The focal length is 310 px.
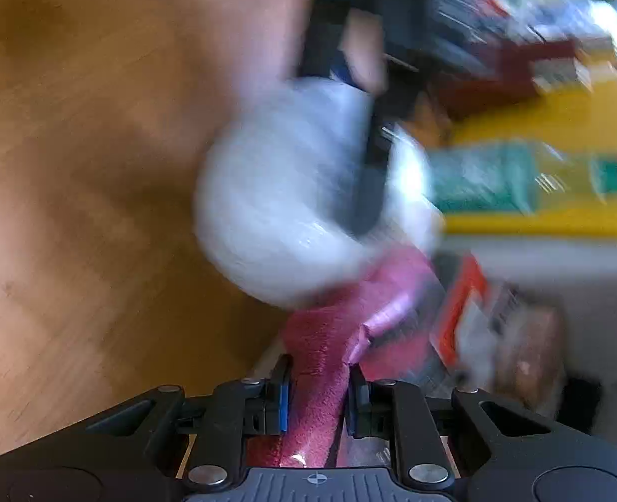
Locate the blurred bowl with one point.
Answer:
(281,217)

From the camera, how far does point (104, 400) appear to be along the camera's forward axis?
15.7cm

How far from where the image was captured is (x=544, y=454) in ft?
0.140

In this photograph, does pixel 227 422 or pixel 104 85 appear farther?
pixel 104 85

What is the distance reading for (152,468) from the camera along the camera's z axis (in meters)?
0.047

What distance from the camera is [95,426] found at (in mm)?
58

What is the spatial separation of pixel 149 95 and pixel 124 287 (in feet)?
0.413

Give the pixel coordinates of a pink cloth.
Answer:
(326, 338)

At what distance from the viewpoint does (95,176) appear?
0.498 feet

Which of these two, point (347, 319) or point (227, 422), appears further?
point (347, 319)

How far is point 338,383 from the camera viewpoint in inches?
3.86

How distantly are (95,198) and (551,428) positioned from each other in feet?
0.760

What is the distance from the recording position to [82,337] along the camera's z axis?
14.9 centimetres

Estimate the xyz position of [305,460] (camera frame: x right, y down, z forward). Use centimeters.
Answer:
(-0.1, 6.5, 8.1)

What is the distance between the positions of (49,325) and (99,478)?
150 mm

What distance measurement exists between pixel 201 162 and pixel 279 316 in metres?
0.136

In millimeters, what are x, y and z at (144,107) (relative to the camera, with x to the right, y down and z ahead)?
(-106, -96, 166)

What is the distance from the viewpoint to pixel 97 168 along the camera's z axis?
0.152 metres
